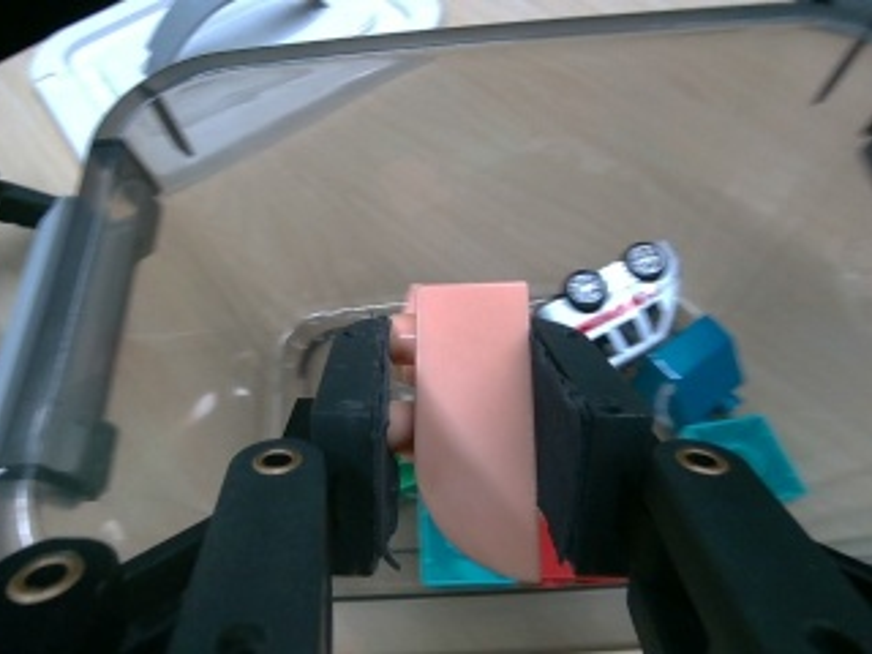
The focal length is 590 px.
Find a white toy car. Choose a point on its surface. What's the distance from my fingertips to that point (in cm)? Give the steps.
Where the fingertips would meet: pixel (451, 361), depth: about 11.2 cm
White toy car: pixel (617, 303), depth: about 22.6 cm
Ahead = object depth - fingertip depth = 22.6 - 11.2 = 11.4 cm
Right of the fingertips: about 7.2 cm
Down from the fingertips: about -1.5 cm
Straight-line distance = sqrt(ahead^2 + right^2 + down^2) = sqrt(11.4^2 + 7.2^2 + (-1.5)^2) = 13.6 cm
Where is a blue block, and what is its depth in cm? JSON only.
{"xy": [739, 434], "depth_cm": 22.1}
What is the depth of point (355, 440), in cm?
7.4
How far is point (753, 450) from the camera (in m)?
0.22
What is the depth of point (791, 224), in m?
0.21
